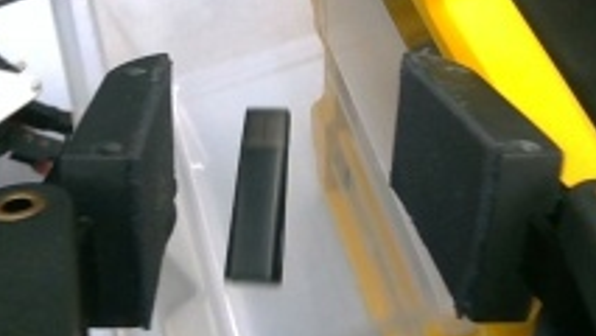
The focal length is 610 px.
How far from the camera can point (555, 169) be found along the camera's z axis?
8.3 centimetres

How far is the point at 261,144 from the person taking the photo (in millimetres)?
208

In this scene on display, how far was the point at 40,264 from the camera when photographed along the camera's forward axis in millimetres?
64

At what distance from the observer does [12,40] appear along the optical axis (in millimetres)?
496

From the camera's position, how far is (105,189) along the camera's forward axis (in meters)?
0.079

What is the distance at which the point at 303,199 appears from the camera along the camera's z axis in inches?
17.13

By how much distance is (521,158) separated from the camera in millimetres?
82

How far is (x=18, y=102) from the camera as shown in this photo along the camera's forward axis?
30.6 cm
